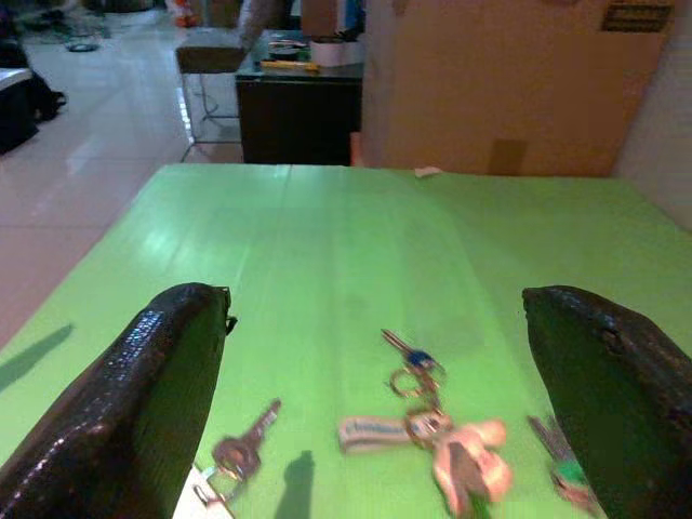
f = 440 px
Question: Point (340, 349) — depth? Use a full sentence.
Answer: The distance between the lens and point (340, 349) is 31.1cm.

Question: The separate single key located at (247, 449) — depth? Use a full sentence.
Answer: The distance between the lens and the separate single key located at (247, 449) is 24.5cm.

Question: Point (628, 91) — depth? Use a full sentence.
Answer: The distance between the lens and point (628, 91) is 53.5cm.

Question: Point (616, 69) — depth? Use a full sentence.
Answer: The distance between the lens and point (616, 69) is 51.8cm.

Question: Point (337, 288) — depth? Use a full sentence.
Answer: The distance between the lens and point (337, 288) is 36.9cm.

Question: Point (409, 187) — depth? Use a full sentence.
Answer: The distance between the lens and point (409, 187) is 54.0cm.

